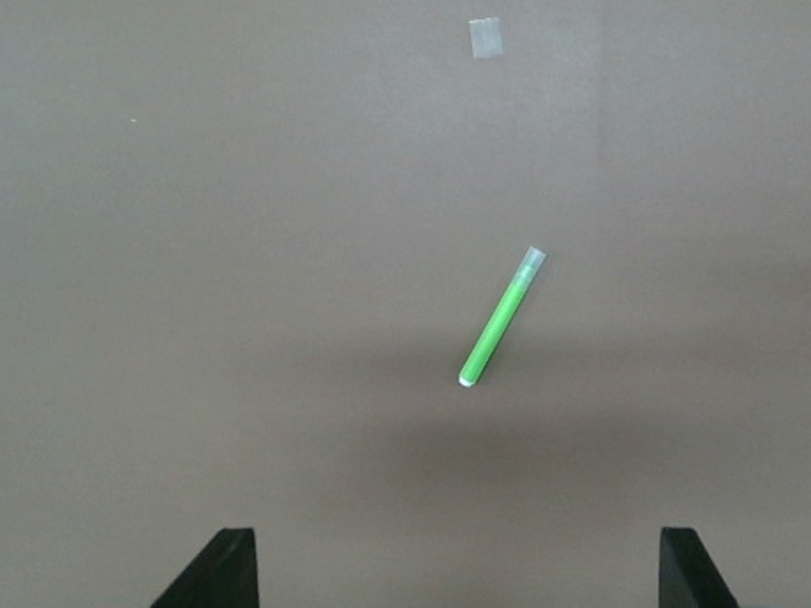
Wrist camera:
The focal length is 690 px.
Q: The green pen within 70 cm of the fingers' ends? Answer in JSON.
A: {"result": true}
